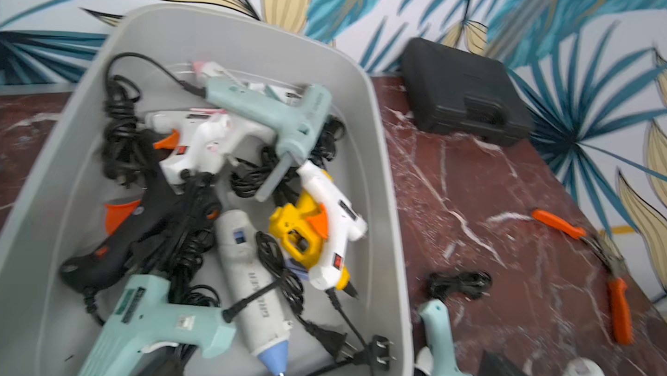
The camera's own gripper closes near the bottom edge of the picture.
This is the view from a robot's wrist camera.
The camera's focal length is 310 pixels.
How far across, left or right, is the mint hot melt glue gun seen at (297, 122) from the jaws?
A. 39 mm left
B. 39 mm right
A
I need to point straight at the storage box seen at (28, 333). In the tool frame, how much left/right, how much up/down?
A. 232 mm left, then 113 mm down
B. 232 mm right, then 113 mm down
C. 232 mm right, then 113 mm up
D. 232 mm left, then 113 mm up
A
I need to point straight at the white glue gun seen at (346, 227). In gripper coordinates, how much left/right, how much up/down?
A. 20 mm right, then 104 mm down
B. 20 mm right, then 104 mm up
A
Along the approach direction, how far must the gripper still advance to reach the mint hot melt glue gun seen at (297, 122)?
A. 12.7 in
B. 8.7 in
A
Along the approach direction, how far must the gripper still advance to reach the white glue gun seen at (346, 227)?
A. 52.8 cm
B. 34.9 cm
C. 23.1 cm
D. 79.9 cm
C
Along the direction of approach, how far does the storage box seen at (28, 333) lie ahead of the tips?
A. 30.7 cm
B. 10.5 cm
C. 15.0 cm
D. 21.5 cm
B
